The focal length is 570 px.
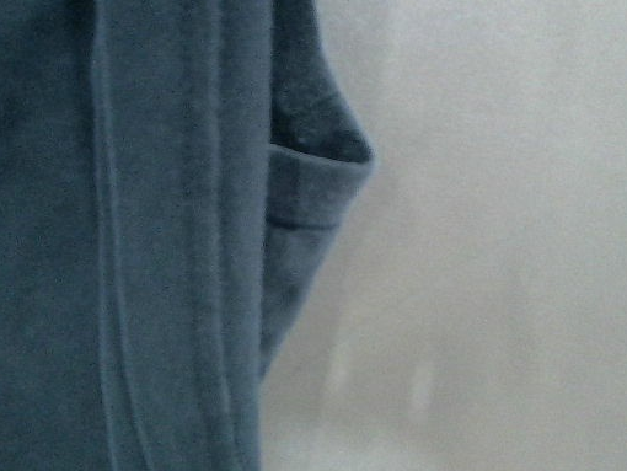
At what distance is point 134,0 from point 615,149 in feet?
0.41

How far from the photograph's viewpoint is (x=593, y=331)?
15.8 cm

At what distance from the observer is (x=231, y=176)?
0.11 meters

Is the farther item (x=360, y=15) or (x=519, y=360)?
(x=519, y=360)

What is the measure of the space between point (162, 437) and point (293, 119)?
0.07 metres

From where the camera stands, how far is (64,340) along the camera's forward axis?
0.13 meters

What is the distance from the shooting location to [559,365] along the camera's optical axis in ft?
0.52

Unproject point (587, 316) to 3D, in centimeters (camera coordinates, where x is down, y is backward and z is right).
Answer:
(2.2, -15.7, 7.5)

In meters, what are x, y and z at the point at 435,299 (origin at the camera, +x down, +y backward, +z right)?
(0.017, -0.148, 0.032)

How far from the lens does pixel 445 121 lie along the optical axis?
5.56 inches

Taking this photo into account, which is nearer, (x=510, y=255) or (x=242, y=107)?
(x=242, y=107)

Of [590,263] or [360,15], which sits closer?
[360,15]

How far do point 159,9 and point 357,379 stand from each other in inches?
3.89

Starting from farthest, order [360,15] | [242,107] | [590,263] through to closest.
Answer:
[590,263] > [360,15] > [242,107]

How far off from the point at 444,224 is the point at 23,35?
0.349 ft

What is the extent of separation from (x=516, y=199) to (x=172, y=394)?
0.10 m

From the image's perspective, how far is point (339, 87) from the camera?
0.14 metres

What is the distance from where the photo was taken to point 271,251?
128 mm

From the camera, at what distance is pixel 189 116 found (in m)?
0.11

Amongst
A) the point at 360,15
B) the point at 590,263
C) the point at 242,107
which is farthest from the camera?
the point at 590,263

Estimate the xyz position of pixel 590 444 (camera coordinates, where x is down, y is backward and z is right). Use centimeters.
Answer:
(5.9, -16.4, 7.9)

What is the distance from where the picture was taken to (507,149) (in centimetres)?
14.5

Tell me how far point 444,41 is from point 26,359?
0.408ft
